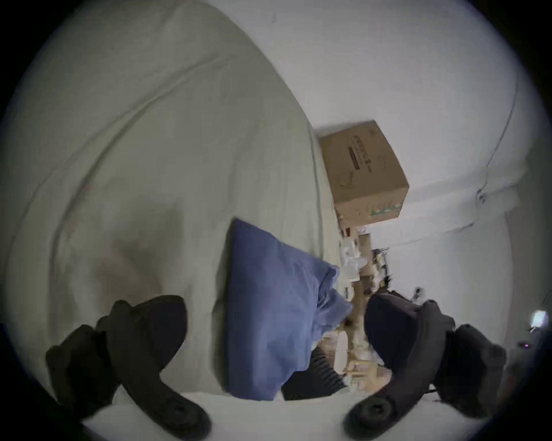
(1) between the surface at <321, 124> and the surface at <327, 184> which is further from camera
Solution: Comparing how far the surface at <321, 124> and the surface at <327, 184> are from the camera, the farther is the surface at <321, 124>.
(2) Distance of the surface at <375, 261> relative to the surface at <307, 256>? No need to be exact.
Solution: The surface at <307, 256> and the surface at <375, 261> sit about 259cm from each other.
(3) Which one's nearer, the surface at <384, 266> or the surface at <216, 303>?
Solution: Measured from the camera, the closer of the surface at <384, 266> and the surface at <216, 303> is the surface at <216, 303>.
(4) Range to the surface at <227, 150>? No need to be exact.
Solution: The surface at <227, 150> sits 18cm from the camera.
(5) How far is the surface at <307, 256> from where the picture was taken? No need to be exact.
Solution: The photo places the surface at <307, 256> at a depth of 33cm.
(6) What's the depth of the surface at <375, 261> in this frame? No need to be exact.
Solution: From the viewpoint of this photo, the surface at <375, 261> is 232cm away.
